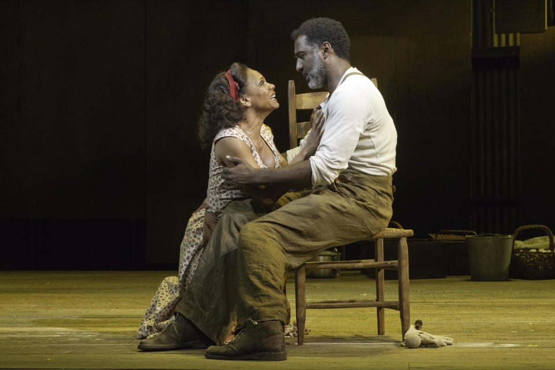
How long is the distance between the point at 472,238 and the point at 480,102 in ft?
10.1

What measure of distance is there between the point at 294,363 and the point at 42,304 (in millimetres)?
4158

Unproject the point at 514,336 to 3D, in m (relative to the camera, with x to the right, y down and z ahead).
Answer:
(1.05, 0.67, 6.32)

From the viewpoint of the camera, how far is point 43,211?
13.7m

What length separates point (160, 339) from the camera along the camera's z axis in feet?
18.9

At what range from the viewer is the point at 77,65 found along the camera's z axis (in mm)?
13609

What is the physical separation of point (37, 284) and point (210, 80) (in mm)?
2981

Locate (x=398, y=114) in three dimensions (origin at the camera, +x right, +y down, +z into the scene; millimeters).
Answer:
(1106, -645, 13086)

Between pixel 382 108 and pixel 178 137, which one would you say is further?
pixel 178 137

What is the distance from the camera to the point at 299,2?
42.9 feet

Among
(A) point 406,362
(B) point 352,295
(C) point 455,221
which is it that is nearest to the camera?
(A) point 406,362

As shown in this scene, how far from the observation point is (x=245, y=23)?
44.5 ft

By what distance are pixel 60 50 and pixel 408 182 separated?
11.6 ft

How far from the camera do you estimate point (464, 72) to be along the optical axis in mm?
12984

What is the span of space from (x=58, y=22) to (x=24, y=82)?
2.18 ft

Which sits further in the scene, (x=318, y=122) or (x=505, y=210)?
(x=505, y=210)

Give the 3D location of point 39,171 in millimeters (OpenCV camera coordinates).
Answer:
(-2286, -125, 13703)

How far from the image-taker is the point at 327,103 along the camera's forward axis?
600 centimetres

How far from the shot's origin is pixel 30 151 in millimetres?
13680

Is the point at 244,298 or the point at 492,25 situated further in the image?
the point at 492,25

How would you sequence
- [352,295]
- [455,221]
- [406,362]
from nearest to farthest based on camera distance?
[406,362] → [352,295] → [455,221]

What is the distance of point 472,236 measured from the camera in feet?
37.0

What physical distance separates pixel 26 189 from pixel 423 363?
357 inches
